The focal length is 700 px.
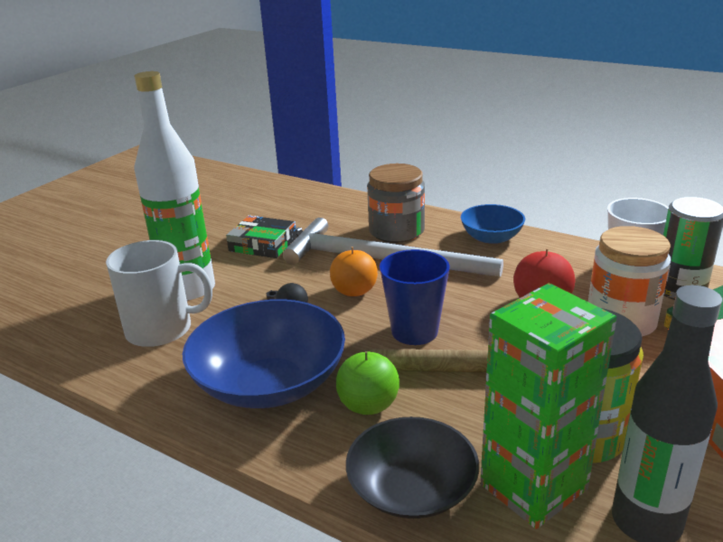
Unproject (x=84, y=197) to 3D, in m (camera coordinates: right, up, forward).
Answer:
(-0.512, 0.136, 1.298)

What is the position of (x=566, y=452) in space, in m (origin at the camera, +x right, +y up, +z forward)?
(0.172, -0.152, 0.592)

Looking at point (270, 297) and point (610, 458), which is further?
point (270, 297)

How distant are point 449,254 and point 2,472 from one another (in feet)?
4.519

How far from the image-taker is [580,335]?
533 mm

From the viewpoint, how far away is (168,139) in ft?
2.878

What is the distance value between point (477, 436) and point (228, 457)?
0.831ft

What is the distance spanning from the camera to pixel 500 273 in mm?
977

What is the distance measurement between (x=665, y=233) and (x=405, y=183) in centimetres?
36.3

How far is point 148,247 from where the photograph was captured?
2.953 ft

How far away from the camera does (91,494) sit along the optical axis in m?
1.682

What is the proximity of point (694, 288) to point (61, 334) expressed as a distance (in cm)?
74.9

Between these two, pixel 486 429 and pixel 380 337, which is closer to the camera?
pixel 486 429

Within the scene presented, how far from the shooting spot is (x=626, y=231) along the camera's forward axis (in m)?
0.843

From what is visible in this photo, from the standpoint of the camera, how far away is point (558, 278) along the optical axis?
2.856 feet

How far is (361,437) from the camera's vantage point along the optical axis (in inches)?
26.67

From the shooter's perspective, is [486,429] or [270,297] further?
[270,297]
